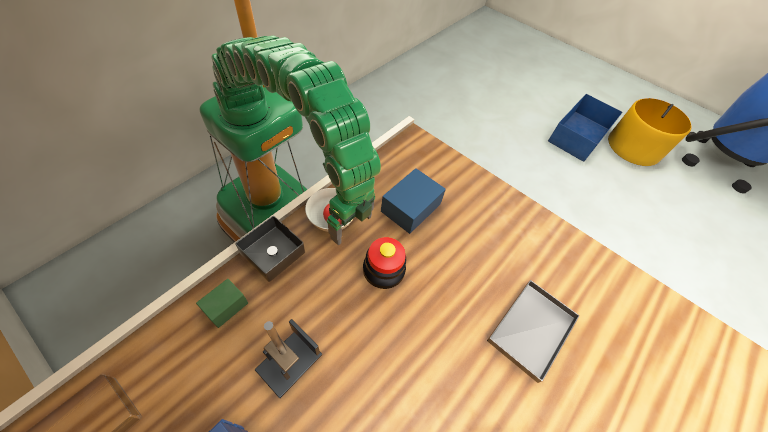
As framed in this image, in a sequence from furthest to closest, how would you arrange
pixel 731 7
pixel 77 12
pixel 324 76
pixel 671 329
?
1. pixel 731 7
2. pixel 77 12
3. pixel 671 329
4. pixel 324 76

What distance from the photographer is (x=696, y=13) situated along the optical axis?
2830 millimetres

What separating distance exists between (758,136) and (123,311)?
3.869 m

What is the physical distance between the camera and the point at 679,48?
9.921ft

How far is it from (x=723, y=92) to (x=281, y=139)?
366.5 cm

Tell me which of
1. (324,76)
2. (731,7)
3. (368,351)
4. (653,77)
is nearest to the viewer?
(324,76)

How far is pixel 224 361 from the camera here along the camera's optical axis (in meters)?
0.847

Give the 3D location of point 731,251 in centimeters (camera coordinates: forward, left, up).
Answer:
(228.4, -220.1, -22.5)

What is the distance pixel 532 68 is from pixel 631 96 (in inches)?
34.52

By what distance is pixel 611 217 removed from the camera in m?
2.361

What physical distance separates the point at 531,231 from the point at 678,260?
173.6 centimetres

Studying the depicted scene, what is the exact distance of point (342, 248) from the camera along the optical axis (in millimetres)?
1043

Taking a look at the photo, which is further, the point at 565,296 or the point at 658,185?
the point at 658,185

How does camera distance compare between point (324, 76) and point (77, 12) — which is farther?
point (77, 12)

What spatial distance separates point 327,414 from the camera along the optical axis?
2.633 feet

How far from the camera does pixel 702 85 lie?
306.7cm

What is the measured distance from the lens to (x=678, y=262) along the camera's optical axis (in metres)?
2.203

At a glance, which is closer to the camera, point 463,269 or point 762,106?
point 463,269

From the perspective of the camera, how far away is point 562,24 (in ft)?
11.490

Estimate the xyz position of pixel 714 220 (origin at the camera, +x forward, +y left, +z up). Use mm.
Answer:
(2420, -2218, -30)

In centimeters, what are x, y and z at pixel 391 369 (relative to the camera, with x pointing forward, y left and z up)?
(86.7, -1.8, -36.9)

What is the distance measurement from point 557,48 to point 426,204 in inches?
130.72

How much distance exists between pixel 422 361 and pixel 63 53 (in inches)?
69.48
